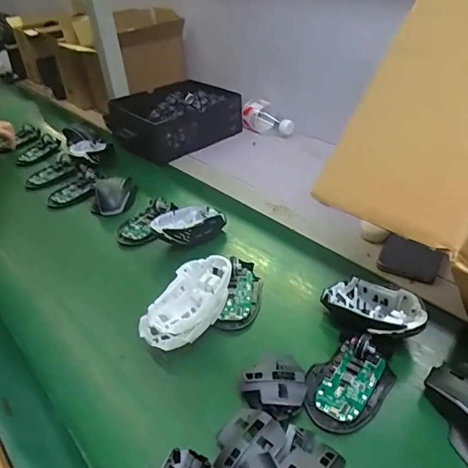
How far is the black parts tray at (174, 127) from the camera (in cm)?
97.0
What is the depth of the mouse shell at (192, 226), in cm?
66.2
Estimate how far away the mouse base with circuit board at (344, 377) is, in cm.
43.2
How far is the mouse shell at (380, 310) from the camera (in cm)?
49.5
